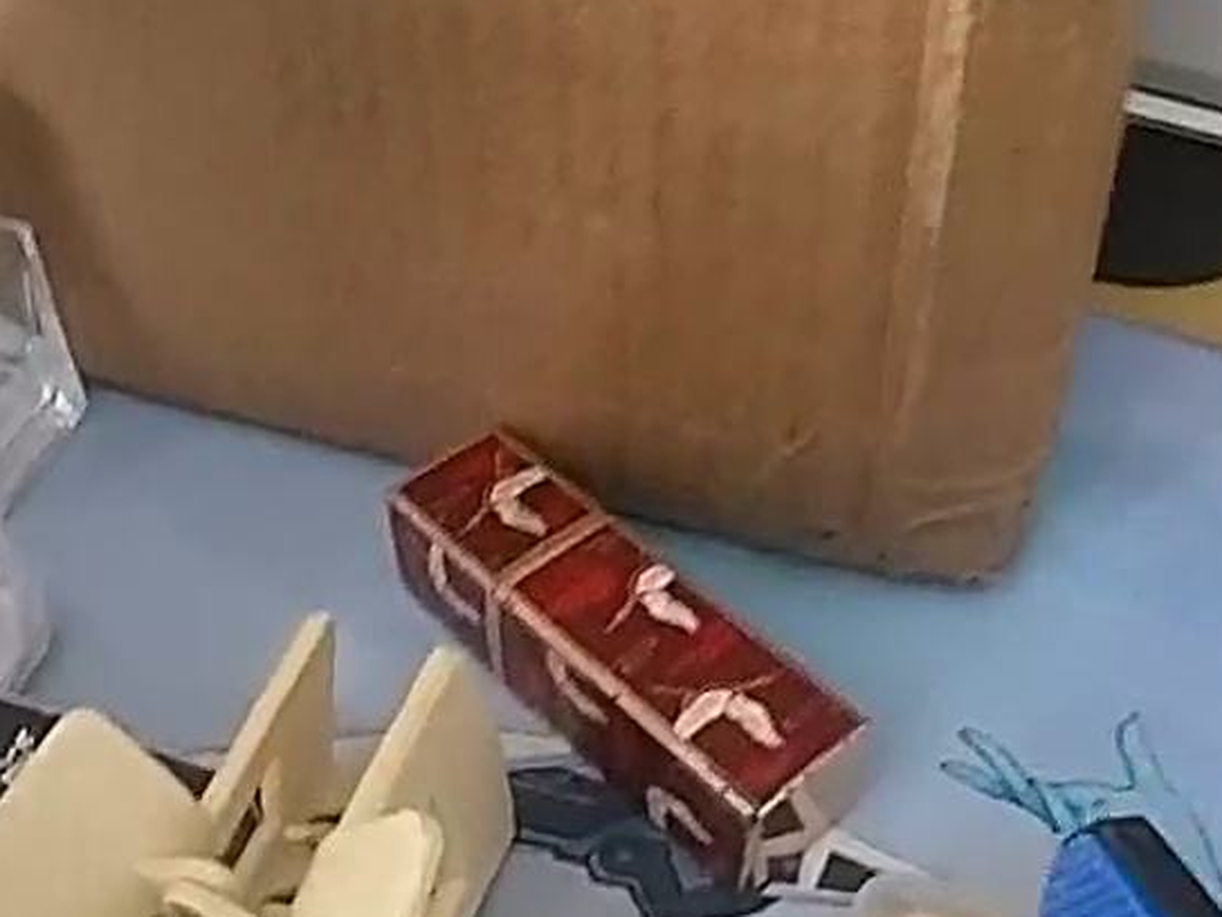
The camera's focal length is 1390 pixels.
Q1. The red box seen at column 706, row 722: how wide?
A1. 0.03 m

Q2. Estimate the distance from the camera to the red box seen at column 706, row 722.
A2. 0.17 m

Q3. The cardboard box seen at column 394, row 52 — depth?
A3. 0.17 m

